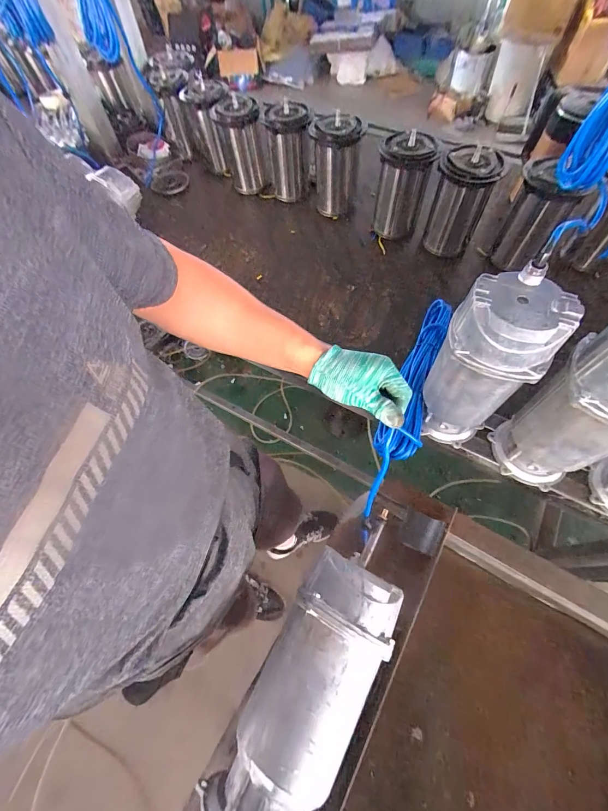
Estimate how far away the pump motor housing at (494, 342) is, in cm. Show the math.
Endpoints: (545, 267), (427, 435)
True size ≈ 32.1 cm
Apparent size = sqrt((545 - 427)^2 + (435 - 267)^2) = 205 px
Focal length ≈ 330 px
Depth = focal length * true size / apparent size = 330 * 32.1 / 205 = 51.7 cm
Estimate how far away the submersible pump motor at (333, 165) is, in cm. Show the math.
Endpoints: (339, 111), (324, 217)
True size ≈ 29.7 cm
Apparent size = sqrt((339 - 324)^2 + (217 - 111)^2) = 107 px
Depth = focal length * true size / apparent size = 330 * 29.7 / 107 = 91.6 cm
